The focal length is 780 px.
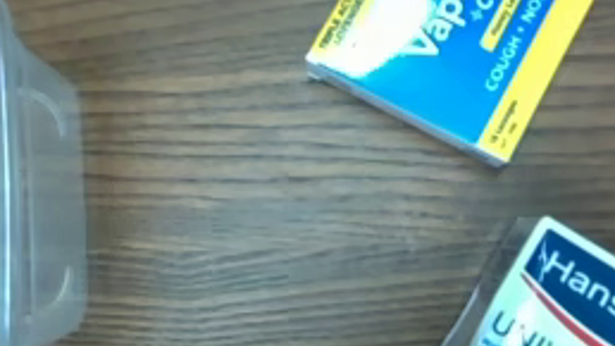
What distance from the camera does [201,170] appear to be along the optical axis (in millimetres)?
315

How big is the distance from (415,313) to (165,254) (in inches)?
3.98

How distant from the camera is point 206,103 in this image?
31.8cm

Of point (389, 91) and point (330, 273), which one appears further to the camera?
point (330, 273)

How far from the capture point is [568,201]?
30.6 centimetres

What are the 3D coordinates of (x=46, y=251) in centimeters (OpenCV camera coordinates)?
(-9.4, 2.8, 27.0)

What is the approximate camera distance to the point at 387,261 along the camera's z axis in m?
0.308

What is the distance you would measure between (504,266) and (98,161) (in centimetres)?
16.4

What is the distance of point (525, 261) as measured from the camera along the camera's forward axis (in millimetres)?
267

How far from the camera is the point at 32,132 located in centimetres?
26.2

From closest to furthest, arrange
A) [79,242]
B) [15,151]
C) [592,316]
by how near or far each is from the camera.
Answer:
[15,151], [592,316], [79,242]

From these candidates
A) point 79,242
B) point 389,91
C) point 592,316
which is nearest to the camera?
point 592,316

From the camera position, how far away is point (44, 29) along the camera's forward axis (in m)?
0.326

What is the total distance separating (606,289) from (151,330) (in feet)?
0.548

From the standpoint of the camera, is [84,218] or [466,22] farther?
[84,218]

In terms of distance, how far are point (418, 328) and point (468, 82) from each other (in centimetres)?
9.5

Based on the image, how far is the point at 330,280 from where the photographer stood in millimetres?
308

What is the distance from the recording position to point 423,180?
0.310 meters

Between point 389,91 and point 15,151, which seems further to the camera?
point 389,91

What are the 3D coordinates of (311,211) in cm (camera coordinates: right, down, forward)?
(0.0, 1.5, 31.1)

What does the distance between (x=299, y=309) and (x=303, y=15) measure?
0.119 meters

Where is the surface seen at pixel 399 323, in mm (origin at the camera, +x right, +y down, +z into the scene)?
(34, 57, 305)

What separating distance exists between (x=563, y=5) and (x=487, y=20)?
26 millimetres
